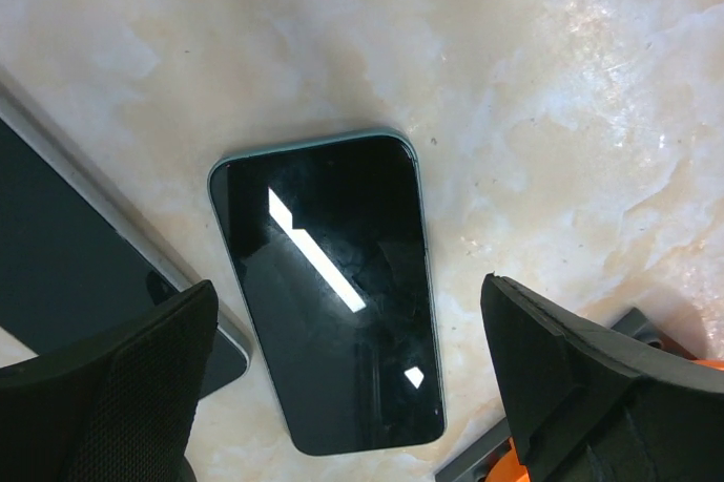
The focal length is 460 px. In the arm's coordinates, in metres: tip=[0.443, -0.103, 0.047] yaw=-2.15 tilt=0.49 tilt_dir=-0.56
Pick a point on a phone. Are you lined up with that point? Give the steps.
Phone: pixel (315, 198)
Going straight down, the gripper lands at: (355, 261)
Error right in the image ≈ -0.014 m
Error up in the image ≈ 0.025 m
Image right, in the arm's axes = (cos(yaw), sin(yaw)) = (cos(-2.15), sin(-2.15)) = (-0.547, -0.837)
Image up, in the arm's axes = (-sin(yaw), cos(yaw)) = (0.837, -0.547)
Move = error right × image right + error up × image up = -0.014 × (-0.547, -0.837) + 0.025 × (0.837, -0.547) = (0.029, -0.002) m
Target = tip + move = (0.443, -0.103) + (0.029, -0.002) = (0.472, -0.105) m
Distance to move = √(0.029² + (-0.002)²) = 0.029 m
Lined up (within 0.02 m)? 0.029 ≥ 0.02, so no
